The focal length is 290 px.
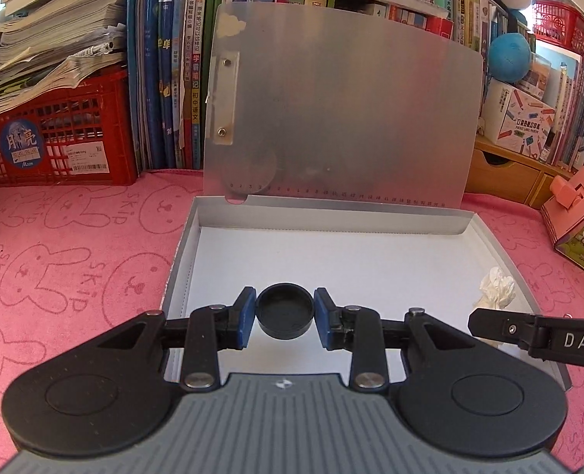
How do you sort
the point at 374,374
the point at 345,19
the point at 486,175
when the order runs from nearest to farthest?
the point at 374,374
the point at 345,19
the point at 486,175

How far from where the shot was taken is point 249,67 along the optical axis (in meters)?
0.25

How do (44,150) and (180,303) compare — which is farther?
(44,150)

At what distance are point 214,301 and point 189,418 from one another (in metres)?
0.16

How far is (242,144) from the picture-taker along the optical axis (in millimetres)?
285

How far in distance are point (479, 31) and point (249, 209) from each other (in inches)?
16.17

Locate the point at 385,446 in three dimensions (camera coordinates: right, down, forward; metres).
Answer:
(0.017, 0.039, 0.041)

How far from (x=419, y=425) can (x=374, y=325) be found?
0.155 feet

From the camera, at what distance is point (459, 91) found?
267mm

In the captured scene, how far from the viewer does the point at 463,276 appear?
245 mm

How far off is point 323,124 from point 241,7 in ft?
0.52

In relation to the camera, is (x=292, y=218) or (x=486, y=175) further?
(x=486, y=175)

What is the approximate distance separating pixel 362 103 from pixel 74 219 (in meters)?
0.34

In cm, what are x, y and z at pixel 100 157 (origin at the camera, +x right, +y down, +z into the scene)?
(-22.7, -9.3, 27.9)

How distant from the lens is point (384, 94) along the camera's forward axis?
27.5 centimetres

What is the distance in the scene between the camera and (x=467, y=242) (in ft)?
0.93

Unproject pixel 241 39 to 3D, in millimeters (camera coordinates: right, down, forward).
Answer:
(-50, -199, 239)

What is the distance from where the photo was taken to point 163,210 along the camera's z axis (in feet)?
0.90

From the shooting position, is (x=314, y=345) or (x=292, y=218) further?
(x=292, y=218)

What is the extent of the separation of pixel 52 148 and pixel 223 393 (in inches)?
15.07

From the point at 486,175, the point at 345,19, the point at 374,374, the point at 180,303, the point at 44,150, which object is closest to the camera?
the point at 374,374

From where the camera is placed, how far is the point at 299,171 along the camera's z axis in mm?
307

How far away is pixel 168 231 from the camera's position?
0.824 ft
